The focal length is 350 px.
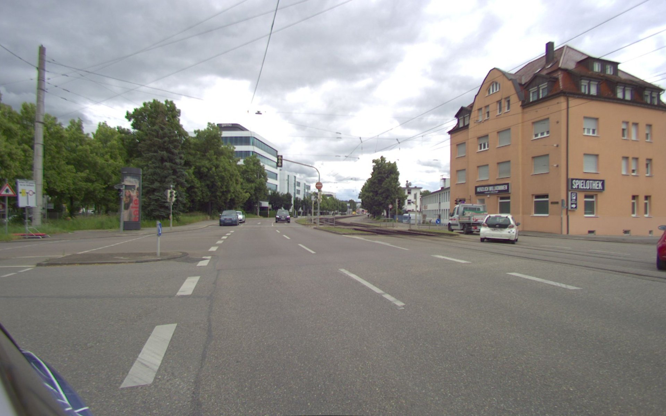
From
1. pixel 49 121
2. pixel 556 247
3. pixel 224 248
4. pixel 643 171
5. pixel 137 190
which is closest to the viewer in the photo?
pixel 224 248

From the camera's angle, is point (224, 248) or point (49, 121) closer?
point (224, 248)

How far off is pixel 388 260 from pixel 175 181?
31.4 meters

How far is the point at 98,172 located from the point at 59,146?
311 inches

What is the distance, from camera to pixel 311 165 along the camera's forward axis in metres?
30.1

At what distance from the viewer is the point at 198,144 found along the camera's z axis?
4888cm

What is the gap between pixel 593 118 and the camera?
30.7m

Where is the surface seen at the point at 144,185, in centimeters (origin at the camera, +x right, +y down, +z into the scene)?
(-1744, -195, 3286)

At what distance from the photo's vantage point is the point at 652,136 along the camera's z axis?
32.5 m

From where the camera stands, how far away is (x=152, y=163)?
111 feet

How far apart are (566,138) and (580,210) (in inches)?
241

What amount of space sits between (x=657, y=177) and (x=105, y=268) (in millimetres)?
43883

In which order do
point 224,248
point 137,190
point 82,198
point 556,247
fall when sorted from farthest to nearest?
point 82,198 → point 137,190 → point 556,247 → point 224,248

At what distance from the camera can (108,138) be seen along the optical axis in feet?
187

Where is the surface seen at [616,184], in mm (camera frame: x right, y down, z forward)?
(25927, -1908, 31076)

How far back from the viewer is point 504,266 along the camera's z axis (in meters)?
7.48

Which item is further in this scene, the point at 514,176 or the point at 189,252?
the point at 514,176

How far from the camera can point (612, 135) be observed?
31.0 metres

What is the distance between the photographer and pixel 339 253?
1044 centimetres

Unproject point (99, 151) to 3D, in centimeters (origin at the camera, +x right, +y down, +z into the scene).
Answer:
(-3569, -846, 5413)

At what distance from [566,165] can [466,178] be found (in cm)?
1189

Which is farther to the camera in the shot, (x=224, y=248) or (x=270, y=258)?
(x=224, y=248)

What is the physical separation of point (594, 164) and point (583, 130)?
10.4ft
